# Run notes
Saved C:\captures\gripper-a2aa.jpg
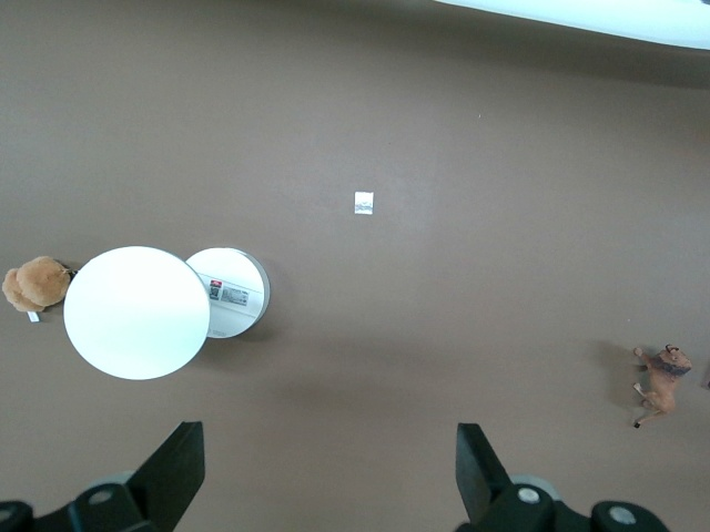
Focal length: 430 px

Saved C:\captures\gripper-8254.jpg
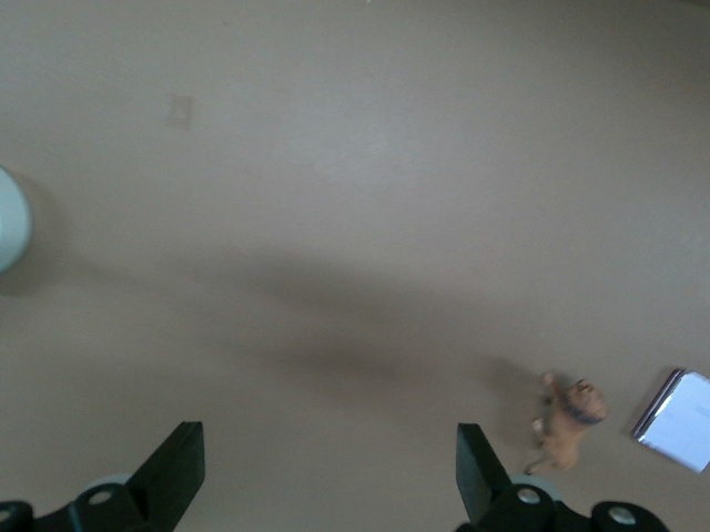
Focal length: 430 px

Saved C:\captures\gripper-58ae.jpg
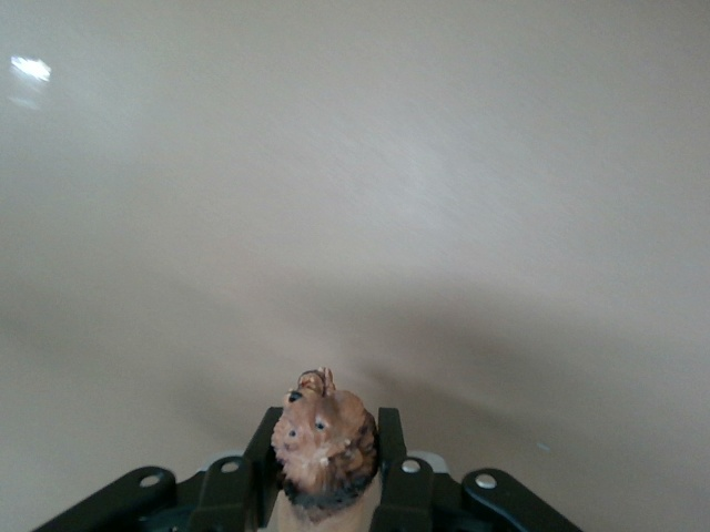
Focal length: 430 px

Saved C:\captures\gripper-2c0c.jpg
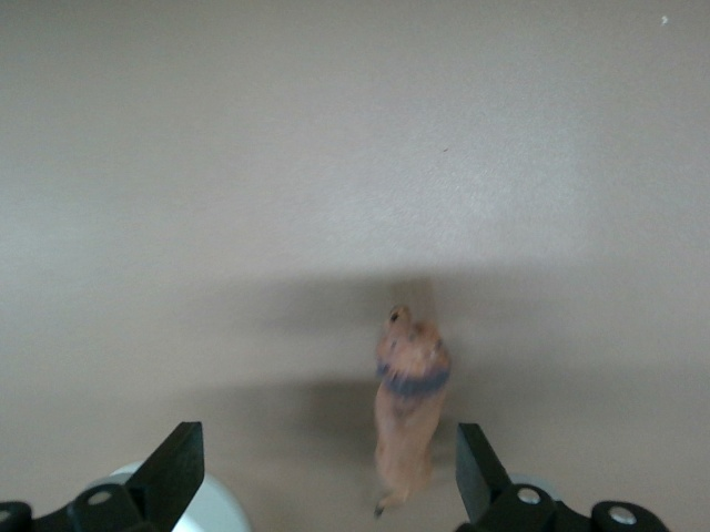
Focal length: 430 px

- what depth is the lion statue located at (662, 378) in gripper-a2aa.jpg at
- Around 553 mm.
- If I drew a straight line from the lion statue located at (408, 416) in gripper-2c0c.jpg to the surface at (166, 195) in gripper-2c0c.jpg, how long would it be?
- Around 183 mm.
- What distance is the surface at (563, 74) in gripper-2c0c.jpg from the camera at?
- Around 222 mm.
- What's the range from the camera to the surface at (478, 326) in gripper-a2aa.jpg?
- Around 593 mm.
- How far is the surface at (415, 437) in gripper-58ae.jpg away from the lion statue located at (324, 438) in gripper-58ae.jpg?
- Around 150 mm.
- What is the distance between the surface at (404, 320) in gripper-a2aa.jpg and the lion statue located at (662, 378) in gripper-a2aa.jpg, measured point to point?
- Around 342 mm.
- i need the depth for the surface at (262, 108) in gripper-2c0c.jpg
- Around 241 mm.
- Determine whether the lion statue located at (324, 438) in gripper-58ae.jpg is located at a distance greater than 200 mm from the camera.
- No.
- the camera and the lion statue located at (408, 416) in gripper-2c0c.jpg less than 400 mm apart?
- Yes.
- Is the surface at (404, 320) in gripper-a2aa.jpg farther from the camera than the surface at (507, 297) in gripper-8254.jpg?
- Yes.
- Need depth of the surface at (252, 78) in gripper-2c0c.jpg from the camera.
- Around 240 mm.
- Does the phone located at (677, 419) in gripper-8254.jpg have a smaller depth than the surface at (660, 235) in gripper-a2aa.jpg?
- Yes.
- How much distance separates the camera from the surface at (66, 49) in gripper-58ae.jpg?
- Around 284 mm.
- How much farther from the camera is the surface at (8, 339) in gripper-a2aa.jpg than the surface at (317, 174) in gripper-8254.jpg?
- 186 mm.
